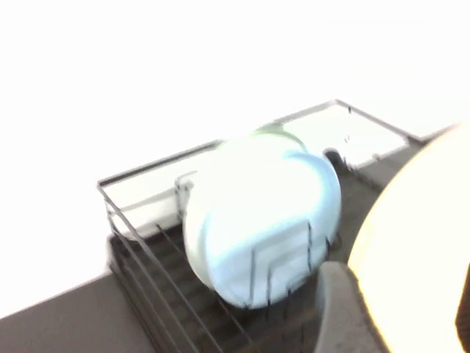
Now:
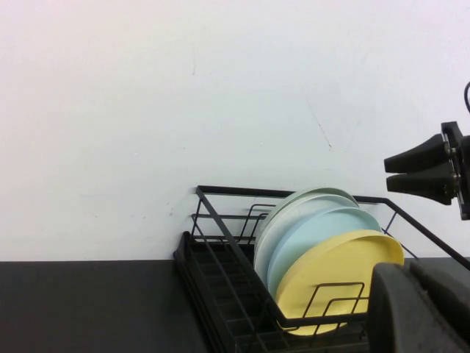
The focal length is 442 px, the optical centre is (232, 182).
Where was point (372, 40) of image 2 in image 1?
out of view
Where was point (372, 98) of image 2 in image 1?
[295, 19]
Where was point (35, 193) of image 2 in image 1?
out of view
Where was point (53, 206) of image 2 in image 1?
out of view
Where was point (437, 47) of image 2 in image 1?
out of view
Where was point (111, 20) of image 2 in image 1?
out of view
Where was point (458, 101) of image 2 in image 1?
out of view
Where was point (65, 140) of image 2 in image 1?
out of view
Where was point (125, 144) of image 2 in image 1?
out of view
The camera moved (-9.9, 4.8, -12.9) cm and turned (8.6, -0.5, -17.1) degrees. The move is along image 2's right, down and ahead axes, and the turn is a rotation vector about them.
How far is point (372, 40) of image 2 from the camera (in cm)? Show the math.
Same point in image 1: out of view, so can't triangulate
Depth ≈ 68.5 cm
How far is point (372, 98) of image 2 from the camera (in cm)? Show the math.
Same point in image 1: (295, 19)
Lens distortion: small
Corrected for the turn = (295, 19) rotated by (-8.6, 0.5, 17.1) degrees = (330, 115)
Disparity in x = 330 - 372 = -42 px
Pixels from centre = 330 - 232 = 98 px
Depth = (focal length * move right - pixels from centre * move ahead) / disparity = (442 * (-9.9) - 98 * (-12.9)) / (-42) = (-4375.8 - (-1264.2)) / (-42) = -3111.6 / (-42) = 74.1 cm
